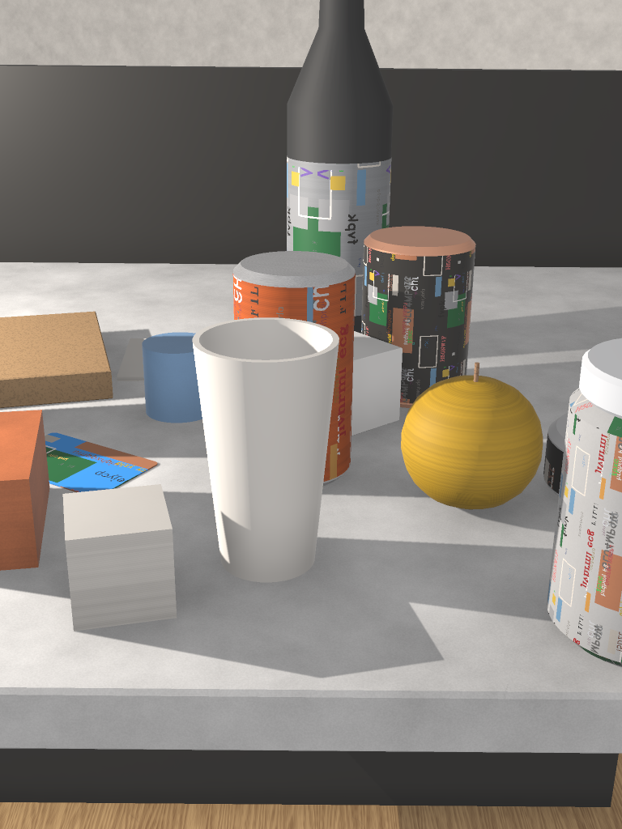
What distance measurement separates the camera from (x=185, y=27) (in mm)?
4063

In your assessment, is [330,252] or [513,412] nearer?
[513,412]

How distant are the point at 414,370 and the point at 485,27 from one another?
332.4cm

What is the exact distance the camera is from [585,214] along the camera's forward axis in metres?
1.03

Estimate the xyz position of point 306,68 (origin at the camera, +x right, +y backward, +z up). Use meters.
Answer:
(-0.003, -0.693, 0.240)

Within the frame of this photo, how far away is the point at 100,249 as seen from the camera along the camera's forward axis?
1047 millimetres

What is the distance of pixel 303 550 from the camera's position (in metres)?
0.47

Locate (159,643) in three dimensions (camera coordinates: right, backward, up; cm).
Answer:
(-6.4, -42.3, -9.7)

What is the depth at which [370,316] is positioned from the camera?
0.67 meters

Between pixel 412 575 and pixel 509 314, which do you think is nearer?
pixel 412 575

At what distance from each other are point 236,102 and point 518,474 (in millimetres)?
617

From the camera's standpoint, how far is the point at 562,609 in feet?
1.38

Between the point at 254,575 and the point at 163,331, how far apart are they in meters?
0.40

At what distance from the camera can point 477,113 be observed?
995 mm

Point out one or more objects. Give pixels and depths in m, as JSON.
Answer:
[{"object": "card", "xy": [90, 465], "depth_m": 0.585}, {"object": "cylinder", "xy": [171, 378], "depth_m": 0.636}]

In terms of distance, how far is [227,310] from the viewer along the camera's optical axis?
89.1cm

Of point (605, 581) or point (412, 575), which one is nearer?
point (605, 581)

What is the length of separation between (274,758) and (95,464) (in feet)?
2.72
